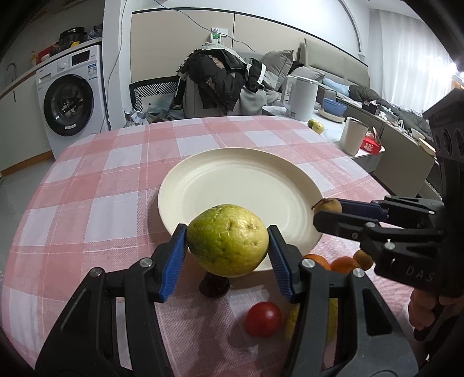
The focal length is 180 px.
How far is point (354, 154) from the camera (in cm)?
60.9
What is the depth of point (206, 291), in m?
0.123
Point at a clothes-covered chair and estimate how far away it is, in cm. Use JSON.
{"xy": [214, 84], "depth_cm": 96.7}
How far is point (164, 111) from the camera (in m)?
1.622
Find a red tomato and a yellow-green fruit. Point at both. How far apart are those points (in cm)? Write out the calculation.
Red tomato: at (263, 319), depth ≈ 9.9 cm
Yellow-green fruit: at (228, 240), depth ≈ 9.2 cm
Difference across the image ≈ 7.2 cm
Depth difference = 9.9 - 9.2 = 0.7 cm
Straight-line distance = √(difference across the image² + depth difference²) = √(7.2² + 0.7²) = 7.2 cm
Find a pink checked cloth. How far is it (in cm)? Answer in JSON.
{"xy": [101, 188], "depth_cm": 21.9}
